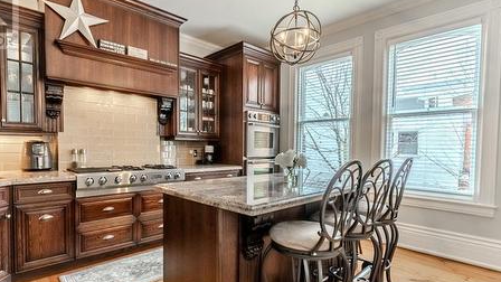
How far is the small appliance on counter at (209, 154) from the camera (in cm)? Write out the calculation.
Edges: (209, 144), (209, 163)
Physical size ≈ 31.7 cm
Size in the image = 163 − 144 = 19 px
Focal length ≈ 270 px
Depth = focal length × physical size / size in the image = 270 × 31.7 / 19 = 450.5 cm
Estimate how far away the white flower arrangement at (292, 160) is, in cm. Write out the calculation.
Edges: (274, 159), (306, 158)
Physical size ≈ 26.3 cm
Size in the image = √((306 − 274)² + (159 − 158)²) = 32 px
Depth = focal length × physical size / size in the image = 270 × 26.3 / 32 = 221.9 cm
